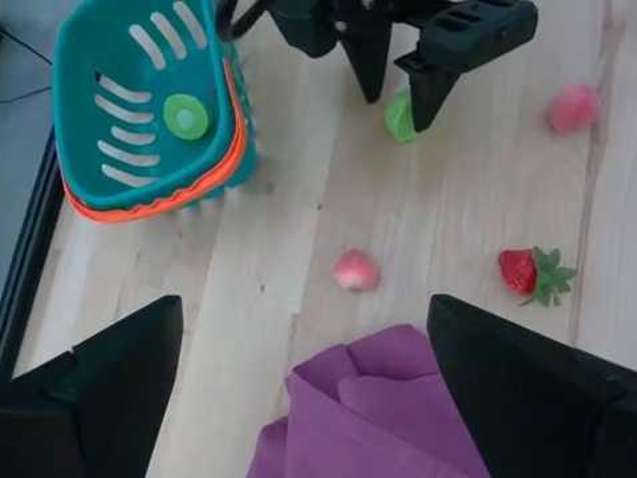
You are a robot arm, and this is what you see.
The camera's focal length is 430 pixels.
### Image-space vertical direction of the small red fruit at 519,270 relative to the purple cloth at 370,425: up or down?
Up

### Where is the purple cloth at 370,425 relative to the basket at 153,121 in the image, left or right?
Right

### To put the small red fruit at 519,270 where the basket at 153,121 is, should it go right or left in the photo?
Left

### Judging by depth from the camera, is the small red fruit at 519,270 farther or closer than the basket at 153,121?
Closer

### Which direction on screen, down or up, brings the small red fruit at 519,270 to the basket at 153,121?
Up

